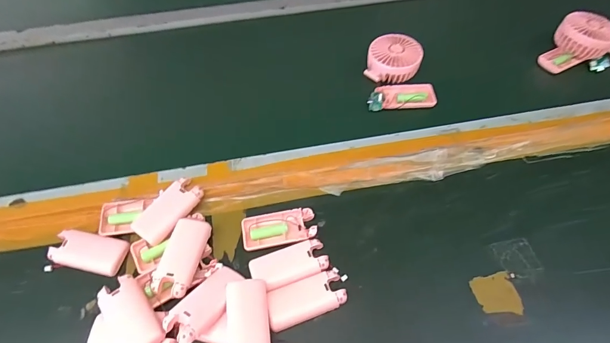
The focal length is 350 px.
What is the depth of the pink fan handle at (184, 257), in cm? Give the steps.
Opposite edges: (192, 217), (155, 294)
Real size ≈ 10.2 cm
Size in the image = √((192 − 155)² + (294 − 217)²) = 85 px
Depth = focal length × real size / size in the image = 350 × 10.2 / 85 = 42.0 cm
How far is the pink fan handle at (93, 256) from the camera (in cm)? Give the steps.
Opposite edges: (48, 247), (122, 264)
Real size ≈ 9.6 cm
Size in the image = √((122 − 48)² + (264 − 247)²) = 76 px
Depth = focal length × real size / size in the image = 350 × 9.6 / 76 = 44.2 cm
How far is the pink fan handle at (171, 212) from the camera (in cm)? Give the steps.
Opposite edges: (196, 186), (145, 241)
Real size ≈ 9.9 cm
Size in the image = √((196 − 145)² + (241 − 186)²) = 75 px
Depth = focal length × real size / size in the image = 350 × 9.9 / 75 = 46.2 cm
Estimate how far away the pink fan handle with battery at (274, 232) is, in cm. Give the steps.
Opposite edges: (242, 239), (316, 225)
Real size ≈ 10.1 cm
Size in the image = √((316 − 242)² + (239 − 225)²) = 75 px
Depth = focal length × real size / size in the image = 350 × 10.1 / 75 = 47.1 cm
